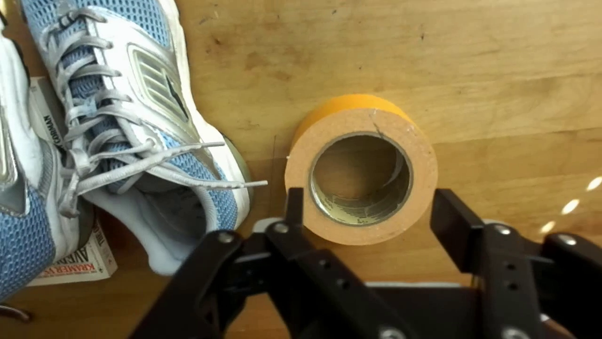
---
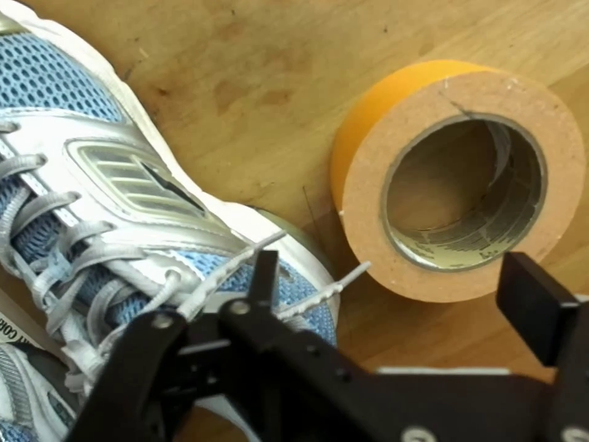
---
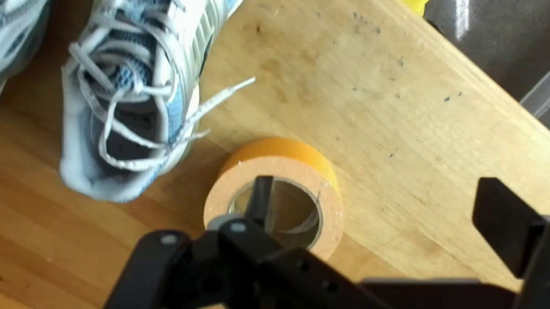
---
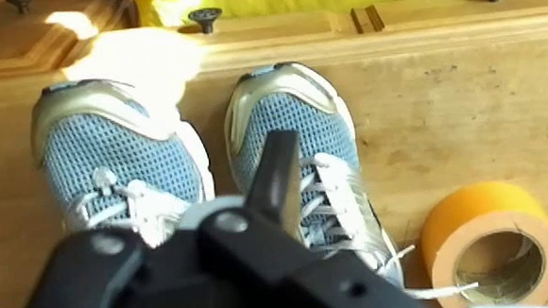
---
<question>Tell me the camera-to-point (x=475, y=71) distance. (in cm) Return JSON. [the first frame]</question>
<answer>{"answer_cm": 28.0}</answer>
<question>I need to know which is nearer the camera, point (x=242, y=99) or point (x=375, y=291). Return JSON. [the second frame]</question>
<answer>{"answer": "point (x=242, y=99)"}</answer>
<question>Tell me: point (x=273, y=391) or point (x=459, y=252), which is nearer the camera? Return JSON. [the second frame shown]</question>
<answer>{"answer": "point (x=273, y=391)"}</answer>
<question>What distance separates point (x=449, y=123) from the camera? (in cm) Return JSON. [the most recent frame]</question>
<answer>{"answer_cm": 57.6}</answer>
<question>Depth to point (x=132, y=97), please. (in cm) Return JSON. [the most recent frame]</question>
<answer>{"answer_cm": 47.6}</answer>
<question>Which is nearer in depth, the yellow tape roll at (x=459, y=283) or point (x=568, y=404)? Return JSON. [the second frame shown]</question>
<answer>{"answer": "point (x=568, y=404)"}</answer>
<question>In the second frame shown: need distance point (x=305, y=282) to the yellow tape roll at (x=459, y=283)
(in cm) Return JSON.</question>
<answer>{"answer_cm": 8.5}</answer>
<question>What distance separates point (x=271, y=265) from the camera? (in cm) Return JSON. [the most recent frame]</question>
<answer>{"answer_cm": 10.5}</answer>
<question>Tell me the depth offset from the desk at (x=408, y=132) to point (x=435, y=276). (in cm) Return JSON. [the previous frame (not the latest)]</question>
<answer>{"answer_cm": 5.4}</answer>
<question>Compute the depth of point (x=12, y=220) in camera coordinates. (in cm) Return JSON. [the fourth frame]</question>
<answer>{"answer_cm": 60.8}</answer>
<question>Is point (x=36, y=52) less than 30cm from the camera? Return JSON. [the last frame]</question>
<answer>{"answer": false}</answer>
